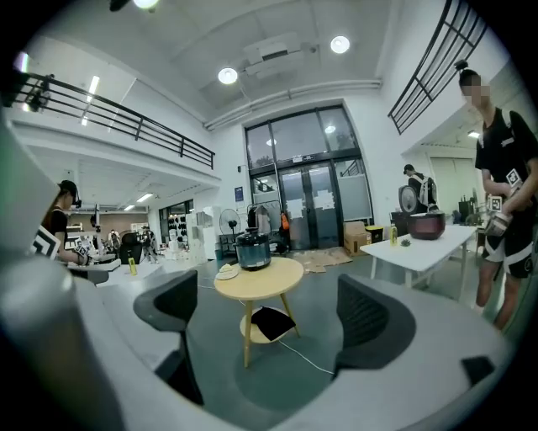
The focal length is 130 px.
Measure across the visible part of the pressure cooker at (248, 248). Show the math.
Physical size ≈ 24.0 cm
Endpoints: (236, 250), (269, 246)
Size in the image = √((269 - 236)² + (250 - 246)²) = 33 px
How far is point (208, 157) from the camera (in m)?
3.986
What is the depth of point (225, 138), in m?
4.087
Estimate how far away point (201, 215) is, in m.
3.841
